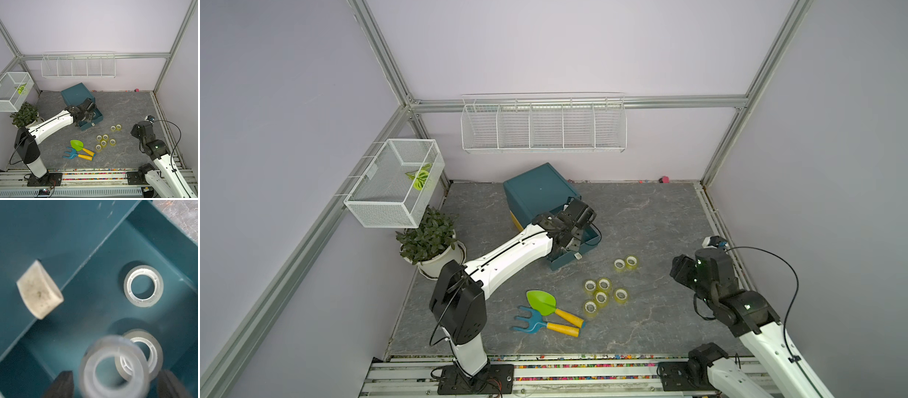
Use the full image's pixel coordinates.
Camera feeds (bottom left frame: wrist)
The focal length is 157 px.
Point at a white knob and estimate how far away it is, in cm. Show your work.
Pixel: (40, 290)
Edges: (24, 272), (52, 310)
Size in pixels = sqrt((52 - 24)**2 + (310 - 272)**2) = 47 px
True size ~ 2.1 cm
Distance = focal length * true size / size in pixels = 157 * 2.1 / 47 = 7.0 cm
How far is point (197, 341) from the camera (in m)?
0.166
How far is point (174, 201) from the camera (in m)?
0.267
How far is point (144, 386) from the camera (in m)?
0.088
